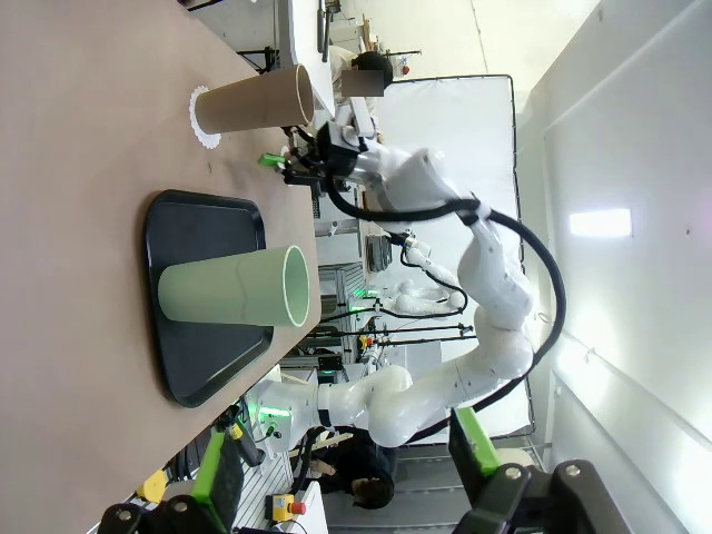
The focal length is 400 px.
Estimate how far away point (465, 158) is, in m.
3.322
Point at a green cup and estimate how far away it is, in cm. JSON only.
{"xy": [233, 300], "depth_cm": 39.6}
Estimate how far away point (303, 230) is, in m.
1.051
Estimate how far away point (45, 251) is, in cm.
26.2
